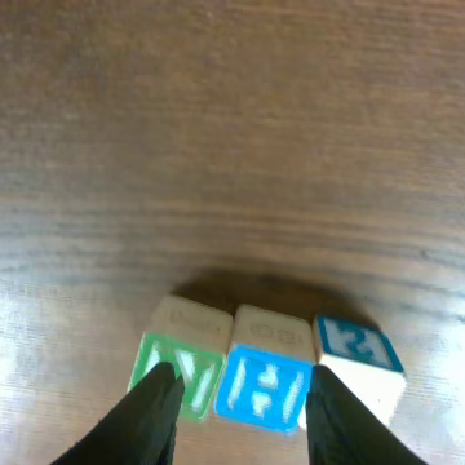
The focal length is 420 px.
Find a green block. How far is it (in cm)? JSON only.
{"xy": [198, 362], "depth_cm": 14.3}
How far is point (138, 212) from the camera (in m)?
0.16
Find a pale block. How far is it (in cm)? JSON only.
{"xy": [353, 348], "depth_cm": 15.0}
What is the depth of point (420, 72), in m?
0.14
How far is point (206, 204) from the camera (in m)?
0.16
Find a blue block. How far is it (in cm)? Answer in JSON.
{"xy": [266, 380], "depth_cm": 14.3}
